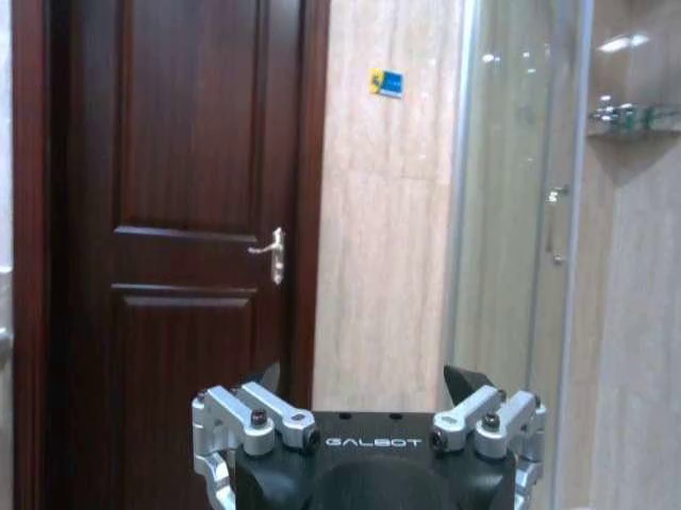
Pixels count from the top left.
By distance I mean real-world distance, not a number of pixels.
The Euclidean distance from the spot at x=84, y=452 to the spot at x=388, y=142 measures 4.2 feet.
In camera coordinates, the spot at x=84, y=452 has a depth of 3.6 feet.
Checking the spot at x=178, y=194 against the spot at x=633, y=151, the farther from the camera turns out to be the spot at x=633, y=151.
